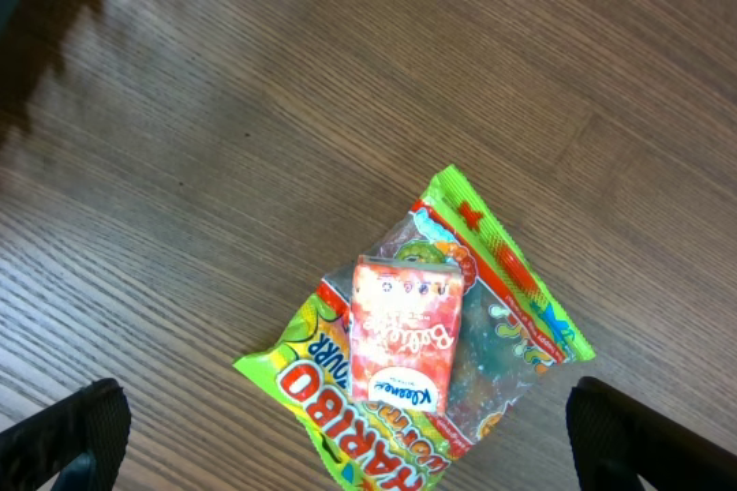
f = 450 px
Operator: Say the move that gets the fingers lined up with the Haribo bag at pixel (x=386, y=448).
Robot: right by 2.1 centimeters, then down by 13.9 centimeters
